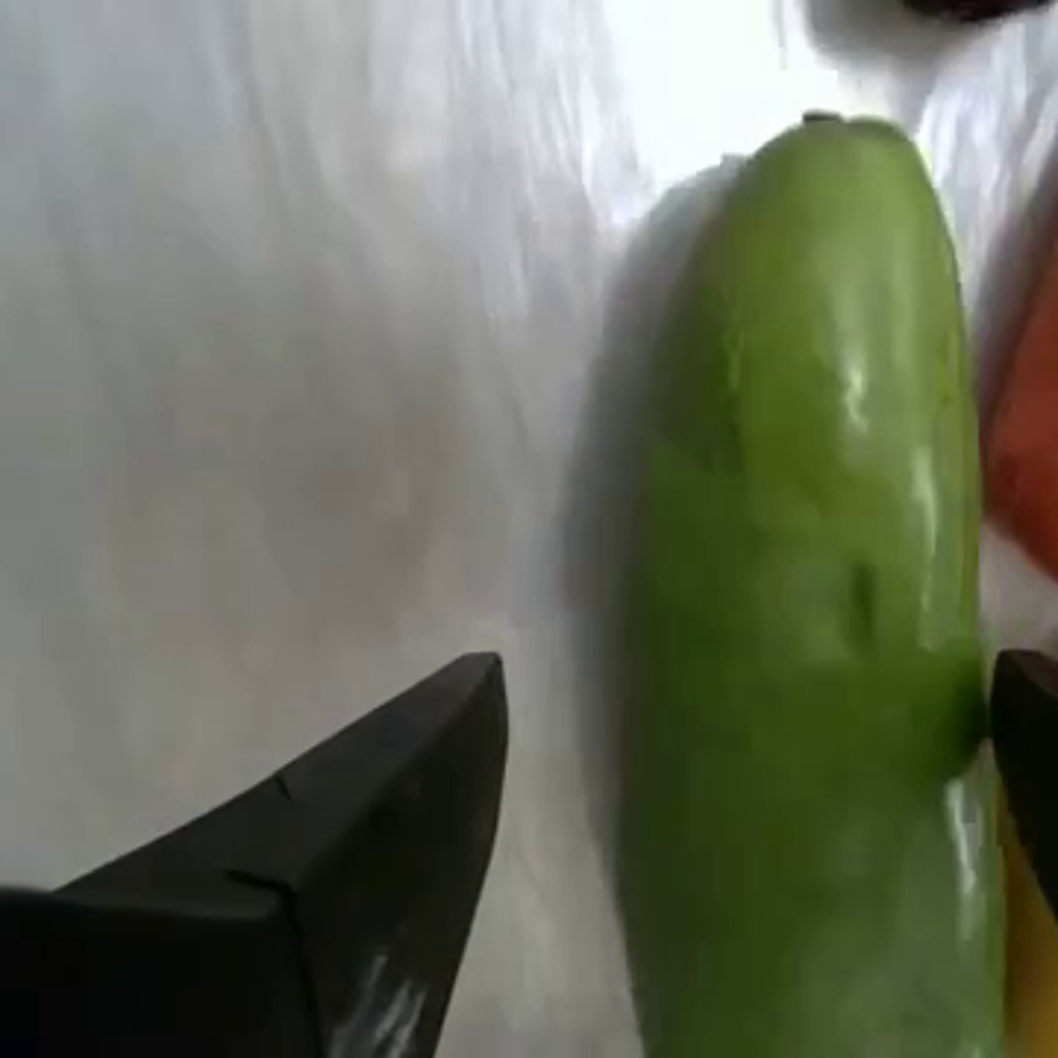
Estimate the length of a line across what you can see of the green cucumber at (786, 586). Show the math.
Actual size ≈ 4.2 cm
Edges: (621, 586), (977, 586)
Apparent size = 977 - 621 = 356 px
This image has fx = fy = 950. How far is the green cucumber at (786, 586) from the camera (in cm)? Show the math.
Distance from the camera = focal length * actual size / apparent size = 950 * 4.2 / 356 = 11.2 cm
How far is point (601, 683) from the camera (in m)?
0.14
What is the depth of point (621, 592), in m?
0.13
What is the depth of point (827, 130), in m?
0.10
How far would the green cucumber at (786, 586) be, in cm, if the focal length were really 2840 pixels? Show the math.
Distance from the camera = focal length * actual size / apparent size = 2840 * 4.2 / 356 = 33.5 cm
